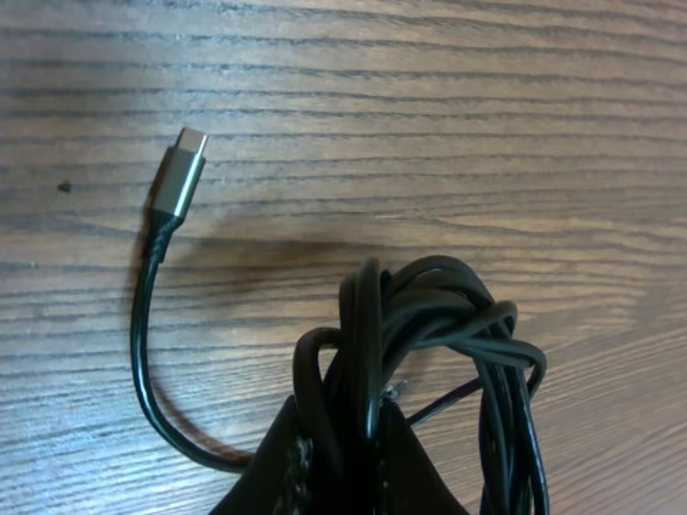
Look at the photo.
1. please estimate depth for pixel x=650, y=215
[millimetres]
272 mm
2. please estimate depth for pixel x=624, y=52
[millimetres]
226 mm
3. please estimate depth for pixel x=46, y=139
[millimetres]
134 mm
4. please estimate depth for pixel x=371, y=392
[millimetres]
85 mm
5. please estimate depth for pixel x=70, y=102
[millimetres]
134 mm
